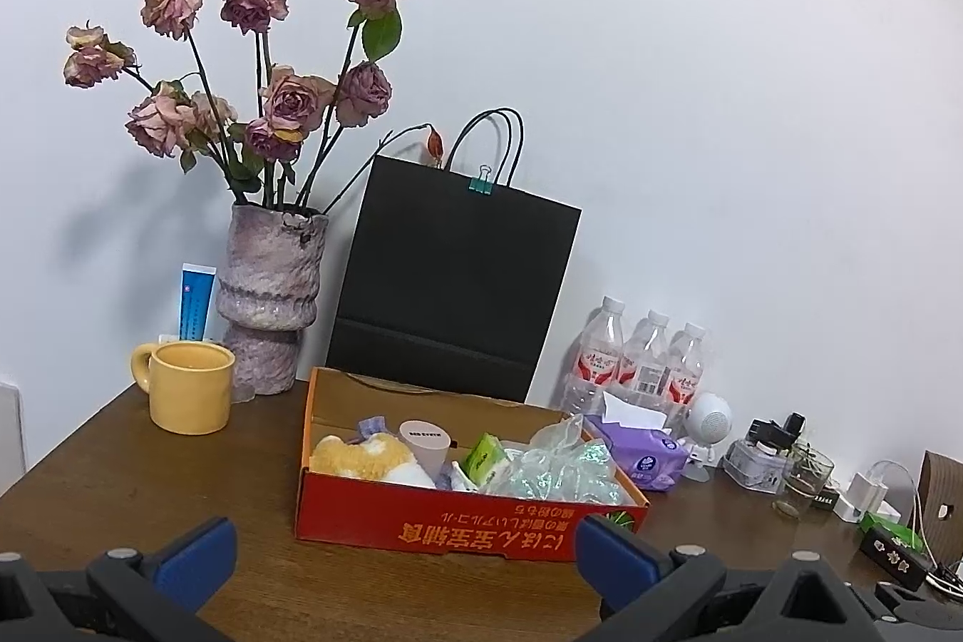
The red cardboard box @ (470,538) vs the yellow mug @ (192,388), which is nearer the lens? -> the red cardboard box
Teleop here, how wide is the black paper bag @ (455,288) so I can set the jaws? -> 0.255 metres
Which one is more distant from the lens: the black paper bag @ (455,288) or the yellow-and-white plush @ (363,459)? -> the black paper bag
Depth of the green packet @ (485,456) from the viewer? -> 0.576 metres
